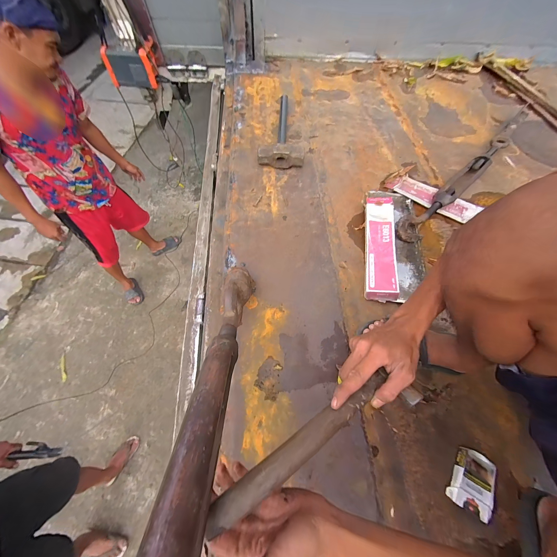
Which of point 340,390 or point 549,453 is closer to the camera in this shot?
point 340,390

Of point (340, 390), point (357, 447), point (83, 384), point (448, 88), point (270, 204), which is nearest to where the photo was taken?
point (340, 390)

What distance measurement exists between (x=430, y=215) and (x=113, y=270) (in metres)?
1.864

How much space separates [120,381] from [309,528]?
66.80 inches

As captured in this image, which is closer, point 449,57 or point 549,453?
point 549,453

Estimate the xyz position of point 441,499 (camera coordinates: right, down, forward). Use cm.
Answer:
(28.9, 39.3, 42.2)

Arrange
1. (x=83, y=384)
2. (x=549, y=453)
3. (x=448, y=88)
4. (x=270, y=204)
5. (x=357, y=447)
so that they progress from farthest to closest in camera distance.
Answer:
(x=83, y=384) → (x=448, y=88) → (x=270, y=204) → (x=357, y=447) → (x=549, y=453)

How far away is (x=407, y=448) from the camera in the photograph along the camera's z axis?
18.19 inches

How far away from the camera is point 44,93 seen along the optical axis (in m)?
0.827

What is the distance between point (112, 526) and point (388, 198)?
6.200 ft

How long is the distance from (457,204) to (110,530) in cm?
202.8

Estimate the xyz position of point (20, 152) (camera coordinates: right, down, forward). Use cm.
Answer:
(-99.0, -48.2, 91.0)

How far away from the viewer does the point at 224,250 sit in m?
0.672

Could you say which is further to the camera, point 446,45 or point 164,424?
point 164,424

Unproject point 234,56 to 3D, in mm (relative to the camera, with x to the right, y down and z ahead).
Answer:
(-201, -1016, 1084)

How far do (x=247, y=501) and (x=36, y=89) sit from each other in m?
1.304

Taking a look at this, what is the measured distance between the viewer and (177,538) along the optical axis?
146 mm

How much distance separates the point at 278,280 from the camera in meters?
0.632

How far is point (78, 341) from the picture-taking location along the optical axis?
5.463ft

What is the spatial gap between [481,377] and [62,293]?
252.4 centimetres

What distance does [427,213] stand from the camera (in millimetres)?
702

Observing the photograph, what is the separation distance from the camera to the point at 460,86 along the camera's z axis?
104.6cm

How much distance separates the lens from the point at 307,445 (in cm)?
26.1
